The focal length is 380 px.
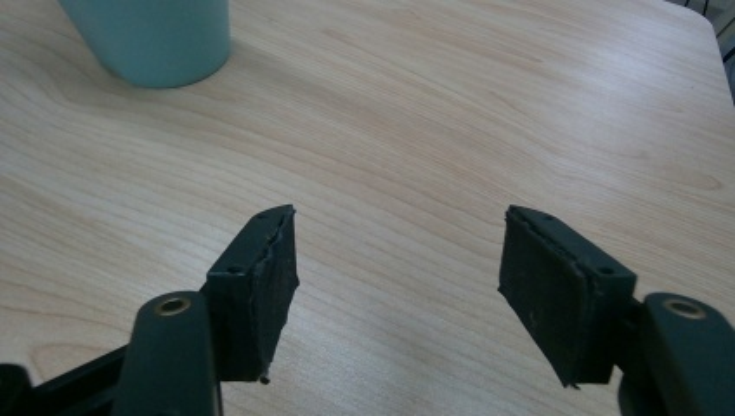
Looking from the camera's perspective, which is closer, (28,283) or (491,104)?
(28,283)

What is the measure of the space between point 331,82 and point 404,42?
69 millimetres

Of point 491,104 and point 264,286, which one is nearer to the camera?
point 264,286

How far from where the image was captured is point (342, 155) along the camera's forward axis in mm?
190

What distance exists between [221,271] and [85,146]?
152mm

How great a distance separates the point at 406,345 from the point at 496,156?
11.5cm

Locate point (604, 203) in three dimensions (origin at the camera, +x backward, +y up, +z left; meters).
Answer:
(-0.194, 0.002, -0.123)

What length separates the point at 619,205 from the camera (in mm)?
195

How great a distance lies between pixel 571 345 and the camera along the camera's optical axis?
0.074 m

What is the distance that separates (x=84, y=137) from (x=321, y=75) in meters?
0.125

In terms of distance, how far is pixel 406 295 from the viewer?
0.151 meters

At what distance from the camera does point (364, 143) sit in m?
0.197

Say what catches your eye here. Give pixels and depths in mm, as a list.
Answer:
- cup (151, 40): 180 mm

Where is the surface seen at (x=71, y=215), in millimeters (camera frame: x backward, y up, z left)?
(-152, -3, 120)

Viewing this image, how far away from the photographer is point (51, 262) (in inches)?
5.52

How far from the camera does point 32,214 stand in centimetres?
15.1

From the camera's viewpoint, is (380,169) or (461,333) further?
(380,169)

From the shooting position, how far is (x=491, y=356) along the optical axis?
14.2 centimetres
